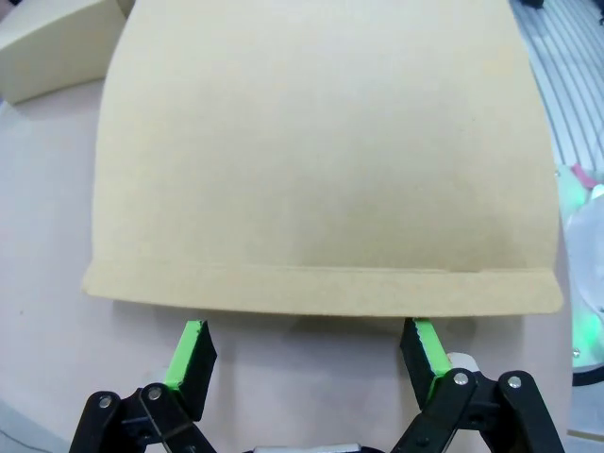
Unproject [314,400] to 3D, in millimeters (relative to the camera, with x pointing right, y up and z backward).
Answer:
(7, -86, -159)

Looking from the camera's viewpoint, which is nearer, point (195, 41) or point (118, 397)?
point (118, 397)

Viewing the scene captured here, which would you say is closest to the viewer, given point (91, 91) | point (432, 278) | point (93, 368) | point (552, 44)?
point (432, 278)

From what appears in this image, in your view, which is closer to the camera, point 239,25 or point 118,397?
point 118,397

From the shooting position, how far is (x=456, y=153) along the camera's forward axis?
0.137 meters

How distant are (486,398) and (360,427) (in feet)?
0.286

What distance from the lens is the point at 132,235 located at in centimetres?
16.1

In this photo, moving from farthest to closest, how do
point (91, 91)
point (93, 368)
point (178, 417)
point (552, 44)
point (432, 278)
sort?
point (552, 44)
point (91, 91)
point (93, 368)
point (432, 278)
point (178, 417)

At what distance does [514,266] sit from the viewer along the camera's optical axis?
0.436 ft

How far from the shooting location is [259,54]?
15.4cm

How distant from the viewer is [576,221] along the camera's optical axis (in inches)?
11.65

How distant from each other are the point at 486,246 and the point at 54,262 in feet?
0.901

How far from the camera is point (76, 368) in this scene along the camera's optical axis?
0.588 ft

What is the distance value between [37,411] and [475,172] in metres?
0.313

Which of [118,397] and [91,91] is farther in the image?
[91,91]

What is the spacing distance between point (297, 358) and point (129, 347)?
10.3 centimetres

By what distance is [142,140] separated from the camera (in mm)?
161

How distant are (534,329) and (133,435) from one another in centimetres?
19.9

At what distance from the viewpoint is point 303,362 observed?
16.7 centimetres

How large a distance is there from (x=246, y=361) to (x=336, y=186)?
0.101 m

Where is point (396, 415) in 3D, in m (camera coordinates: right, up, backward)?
(0.048, -0.093, -0.151)

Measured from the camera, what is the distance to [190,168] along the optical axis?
155 mm

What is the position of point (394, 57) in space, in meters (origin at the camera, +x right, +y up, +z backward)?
(0.044, 0.083, -0.145)
